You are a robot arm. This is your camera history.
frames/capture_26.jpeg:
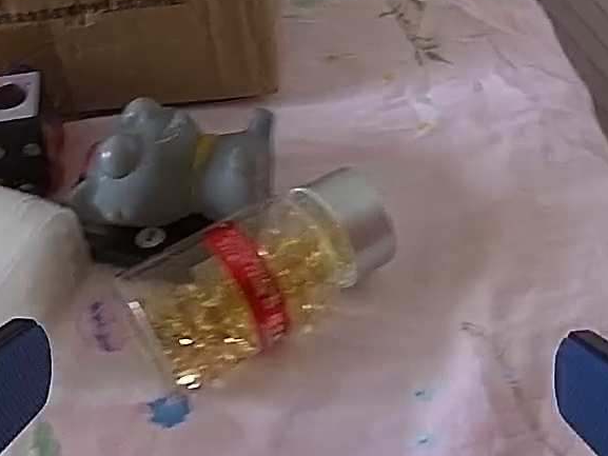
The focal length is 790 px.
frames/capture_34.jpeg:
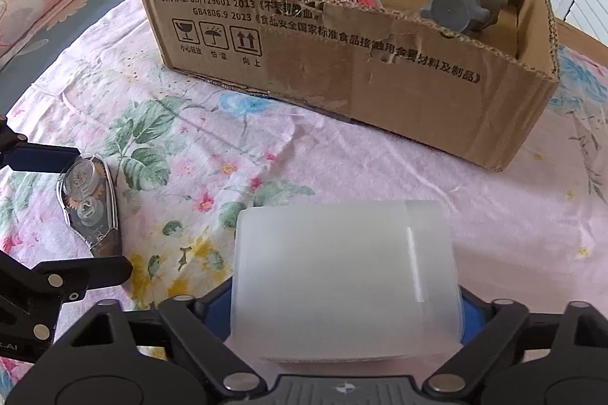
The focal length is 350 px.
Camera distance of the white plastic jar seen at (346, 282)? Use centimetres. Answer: 11.3cm
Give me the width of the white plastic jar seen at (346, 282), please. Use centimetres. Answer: 7.8cm
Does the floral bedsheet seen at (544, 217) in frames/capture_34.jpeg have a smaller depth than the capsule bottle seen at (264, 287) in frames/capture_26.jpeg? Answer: yes
